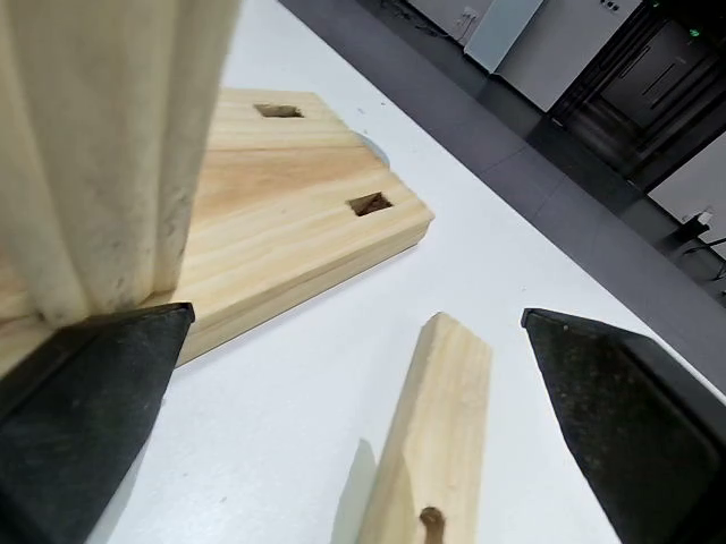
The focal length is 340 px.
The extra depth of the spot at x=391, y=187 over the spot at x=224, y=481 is 11 cm.
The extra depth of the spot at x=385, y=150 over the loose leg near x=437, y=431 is 18 cm.
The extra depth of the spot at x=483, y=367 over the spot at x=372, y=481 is 3 cm.
